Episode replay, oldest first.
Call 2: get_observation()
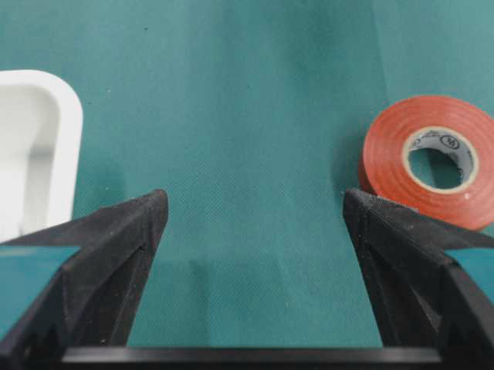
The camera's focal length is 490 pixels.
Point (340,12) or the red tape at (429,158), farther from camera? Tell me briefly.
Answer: My answer is point (340,12).
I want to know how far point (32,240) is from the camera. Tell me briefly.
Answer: Roughly 11.2 centimetres from the viewpoint.
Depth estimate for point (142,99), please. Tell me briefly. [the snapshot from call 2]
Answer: The depth is 28.1 centimetres.
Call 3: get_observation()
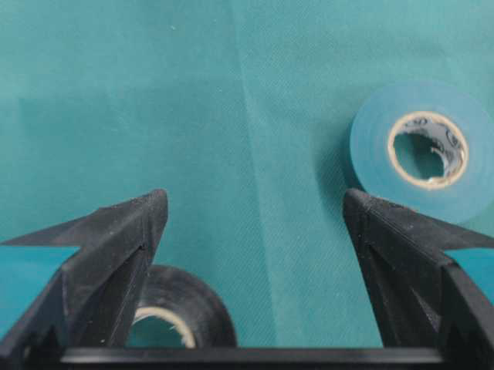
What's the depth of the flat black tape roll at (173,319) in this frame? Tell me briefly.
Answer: The depth is 19.6 centimetres.
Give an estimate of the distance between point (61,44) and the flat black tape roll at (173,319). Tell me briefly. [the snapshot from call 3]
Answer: It's about 15.2 centimetres.
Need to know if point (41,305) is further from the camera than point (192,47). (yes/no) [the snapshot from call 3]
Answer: No
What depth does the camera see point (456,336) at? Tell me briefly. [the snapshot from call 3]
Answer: 8.8 centimetres from the camera.
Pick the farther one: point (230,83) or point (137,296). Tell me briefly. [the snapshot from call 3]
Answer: The more distant is point (230,83).
